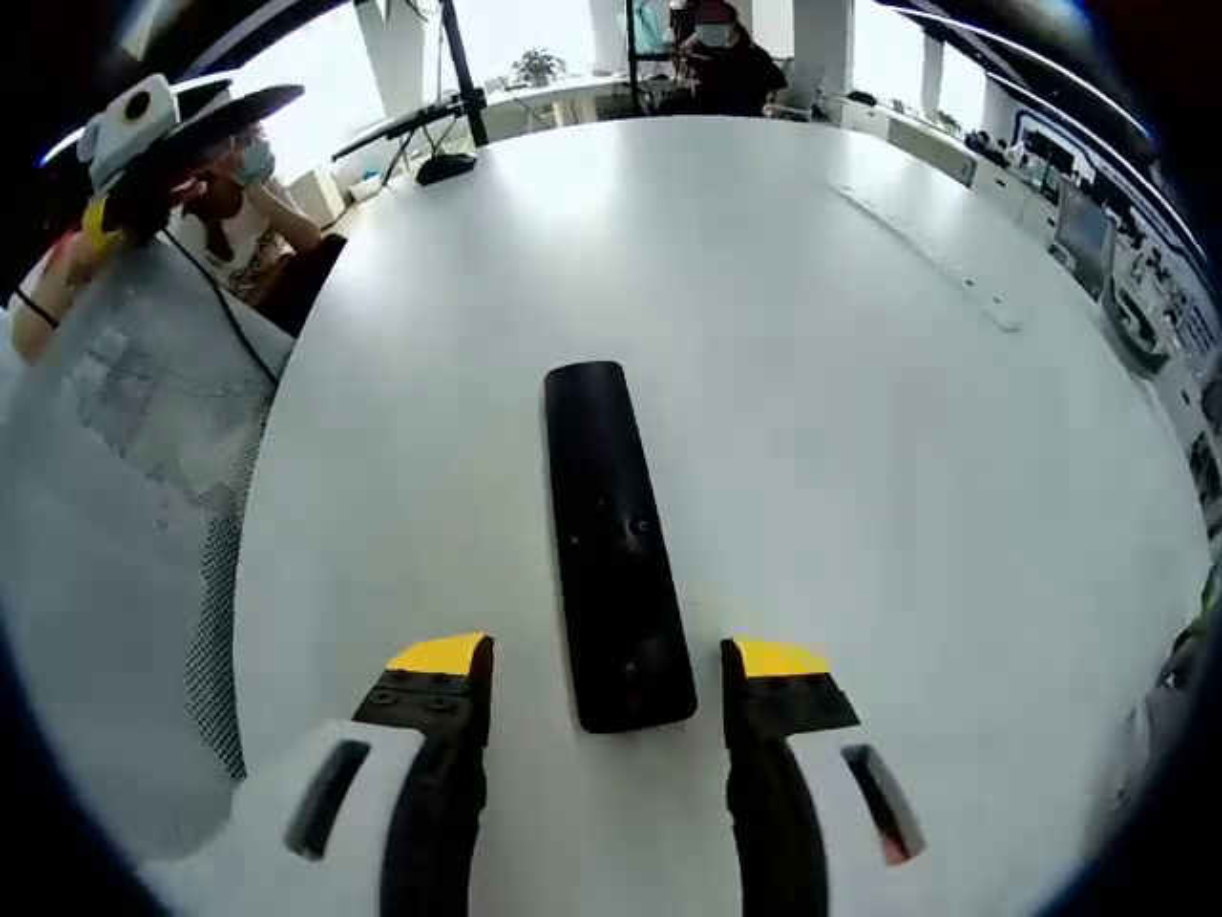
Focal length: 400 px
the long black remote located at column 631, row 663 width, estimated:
4 centimetres.
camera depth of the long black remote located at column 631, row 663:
11 centimetres.
